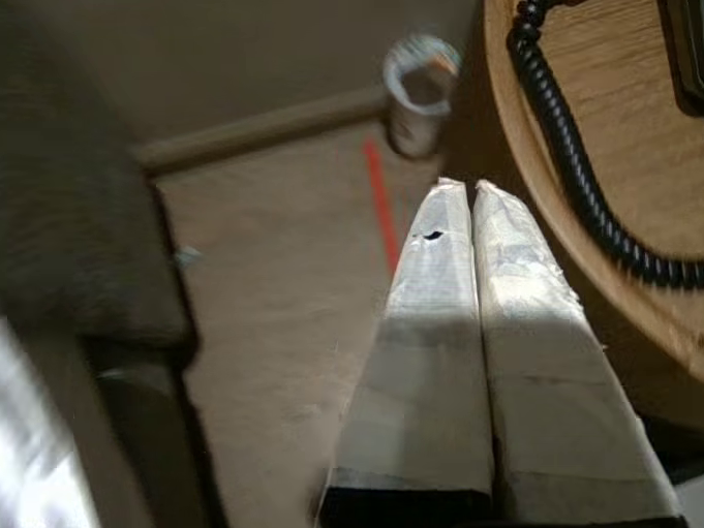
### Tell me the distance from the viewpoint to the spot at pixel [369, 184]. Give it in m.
0.978m.

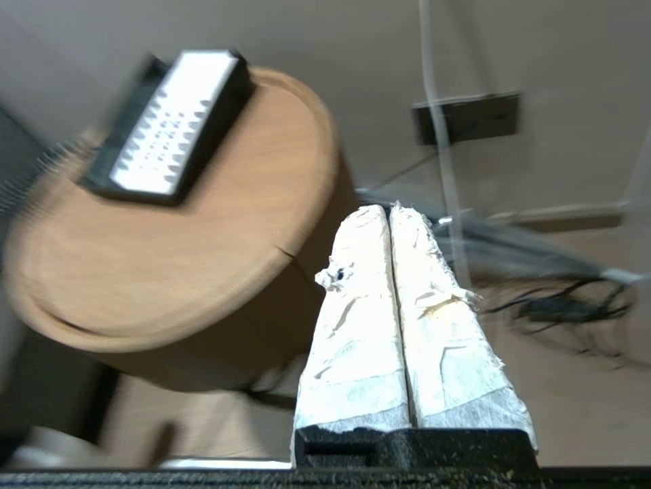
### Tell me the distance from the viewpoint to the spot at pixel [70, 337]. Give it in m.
0.439m.

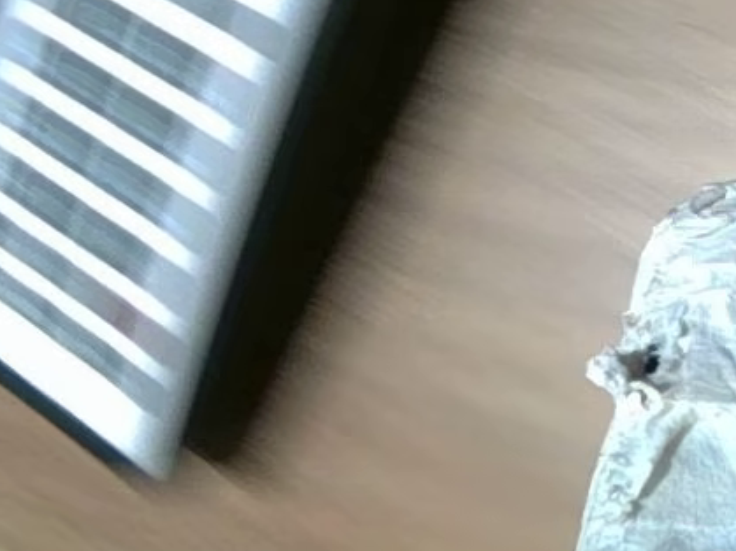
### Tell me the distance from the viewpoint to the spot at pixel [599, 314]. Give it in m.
0.245m.

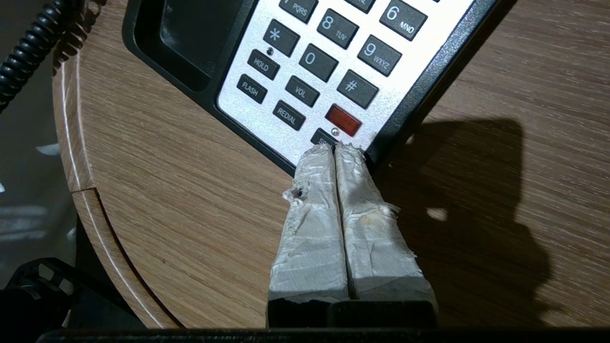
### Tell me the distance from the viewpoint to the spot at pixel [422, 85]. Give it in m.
0.110m.

